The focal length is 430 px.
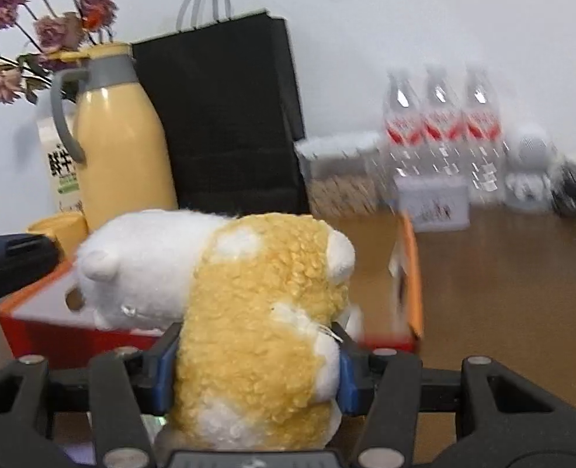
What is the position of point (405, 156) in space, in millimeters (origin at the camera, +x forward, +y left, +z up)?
(637, -179, 117)

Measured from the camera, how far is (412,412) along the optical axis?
0.235ft

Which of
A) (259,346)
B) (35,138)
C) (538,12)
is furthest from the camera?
(35,138)

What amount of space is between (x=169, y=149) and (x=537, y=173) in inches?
23.08

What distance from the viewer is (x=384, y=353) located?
102 mm

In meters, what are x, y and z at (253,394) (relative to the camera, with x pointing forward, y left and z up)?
(0.100, 0.008, -0.039)

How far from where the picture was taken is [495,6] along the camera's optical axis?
0.57 metres

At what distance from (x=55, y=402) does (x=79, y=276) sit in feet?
0.26

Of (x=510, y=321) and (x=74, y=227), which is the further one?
(x=74, y=227)

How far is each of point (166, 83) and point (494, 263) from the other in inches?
21.10

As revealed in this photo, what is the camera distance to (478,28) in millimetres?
587

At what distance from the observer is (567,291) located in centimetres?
36.1

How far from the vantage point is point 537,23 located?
0.56m

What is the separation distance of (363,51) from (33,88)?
55.6cm

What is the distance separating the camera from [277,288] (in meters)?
0.12

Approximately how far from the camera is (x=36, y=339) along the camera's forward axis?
11.47 inches

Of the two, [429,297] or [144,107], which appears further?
[144,107]

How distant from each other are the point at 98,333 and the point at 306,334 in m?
0.21

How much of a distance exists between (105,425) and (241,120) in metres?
0.59

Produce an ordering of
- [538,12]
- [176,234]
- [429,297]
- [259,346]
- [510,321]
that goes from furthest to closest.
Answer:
1. [538,12]
2. [429,297]
3. [510,321]
4. [176,234]
5. [259,346]

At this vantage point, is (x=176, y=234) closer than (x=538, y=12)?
Yes

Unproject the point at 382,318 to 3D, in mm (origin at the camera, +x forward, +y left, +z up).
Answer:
(377, -85, -75)

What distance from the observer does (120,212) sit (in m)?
0.56
